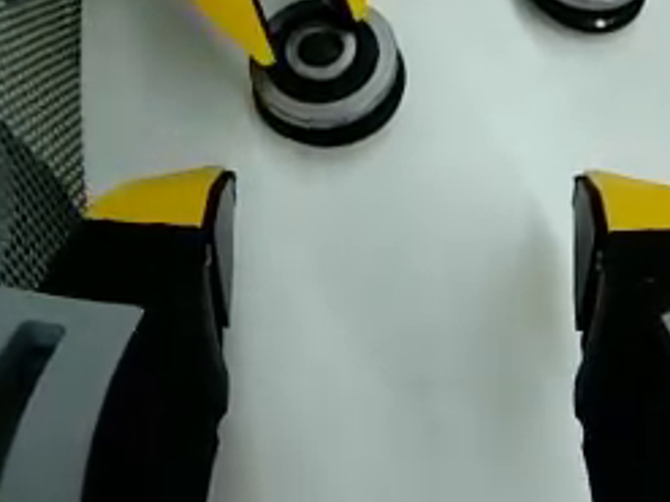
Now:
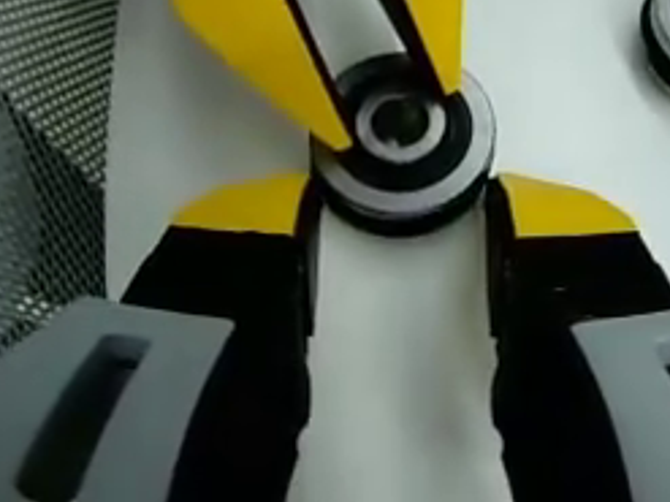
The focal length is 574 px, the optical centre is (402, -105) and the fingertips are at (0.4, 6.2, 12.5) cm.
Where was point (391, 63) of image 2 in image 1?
[313, 5]
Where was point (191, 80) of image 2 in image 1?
[150, 23]
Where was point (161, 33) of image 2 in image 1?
out of view
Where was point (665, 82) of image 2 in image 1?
[541, 10]
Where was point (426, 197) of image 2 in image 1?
[342, 108]
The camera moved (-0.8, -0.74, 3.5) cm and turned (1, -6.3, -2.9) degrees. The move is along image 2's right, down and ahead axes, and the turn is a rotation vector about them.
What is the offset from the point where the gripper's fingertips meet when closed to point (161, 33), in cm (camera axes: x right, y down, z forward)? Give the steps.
Same point in image 1: out of view, so can't triangulate
Estimated depth: about 16.3 cm
Right of the camera: about -7.4 cm
Down from the camera: about 4.3 cm
Offset = (right, down, depth) - fingertips = (-7.4, 4.3, 16.3) - (0.4, 6.2, 12.5) = (-7.8, -1.9, 3.8) cm
Between the fingers? no
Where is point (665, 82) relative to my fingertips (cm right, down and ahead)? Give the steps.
Same point in image 1: (541, 10)
Lens distortion: too large to triangulate
Estimated depth: about 13.4 cm
Right of the camera: about 6.9 cm
Down from the camera: about 4.9 cm
Offset = (right, down, depth) - fingertips = (6.9, 4.9, 13.4) - (0.4, 6.2, 12.5) = (6.5, -1.3, 0.9) cm
Between the fingers? no
